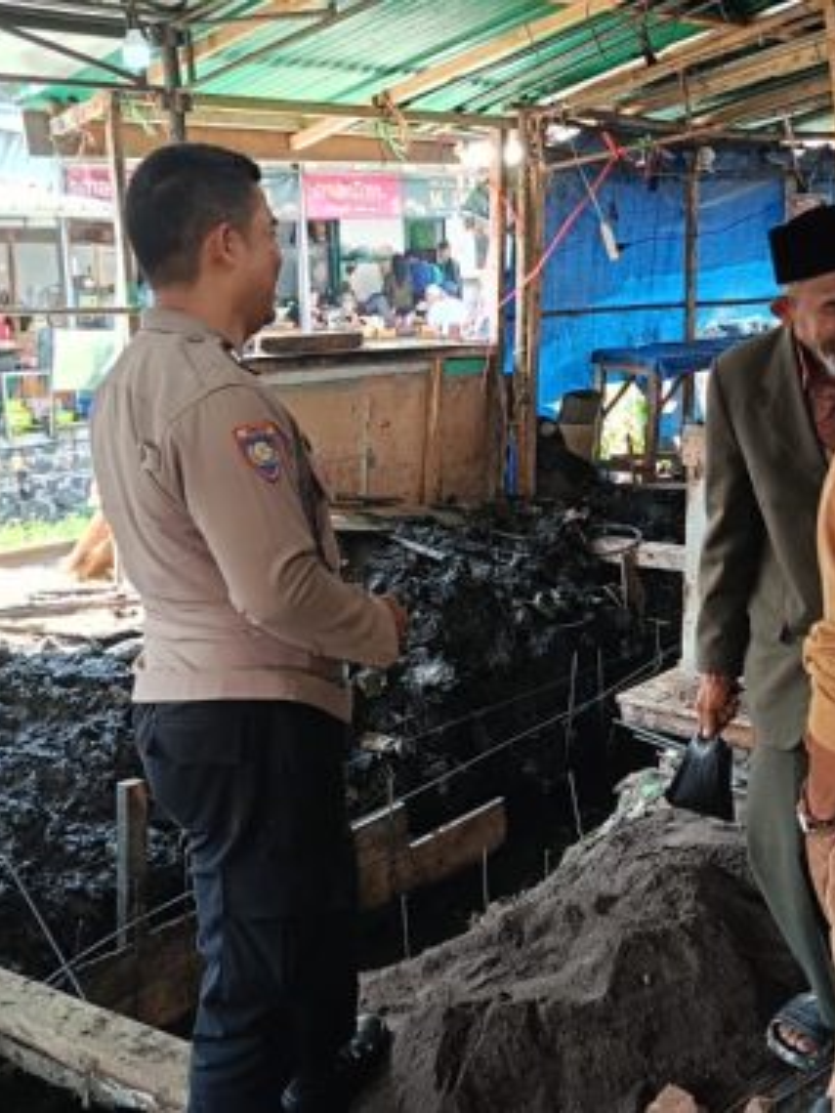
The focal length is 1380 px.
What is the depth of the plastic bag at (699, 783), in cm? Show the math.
Edges: (699, 737), (699, 816)
Actual size ≈ 19.6 cm
Size in pixels = 816 − 737 = 79 px
Distance = focal length × actual size ÷ size in pixels = 1380 × 19.6 ÷ 79 = 342.4 cm
